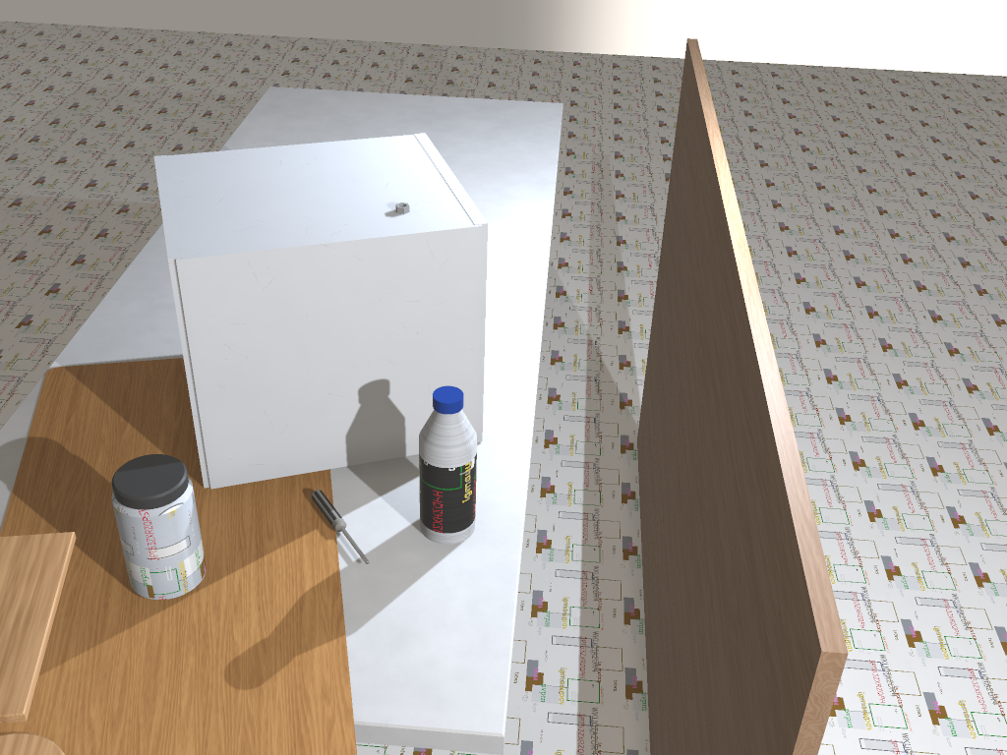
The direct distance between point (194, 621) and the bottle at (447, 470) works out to 27.7 cm.
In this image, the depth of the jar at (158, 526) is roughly 98.0 cm.
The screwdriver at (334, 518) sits 112.1 cm from the camera.
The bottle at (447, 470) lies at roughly 106.2 cm from the camera.
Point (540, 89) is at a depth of 488.5 cm.
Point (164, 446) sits 123.4 cm from the camera.
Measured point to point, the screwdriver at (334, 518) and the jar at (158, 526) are 19.7 cm apart.
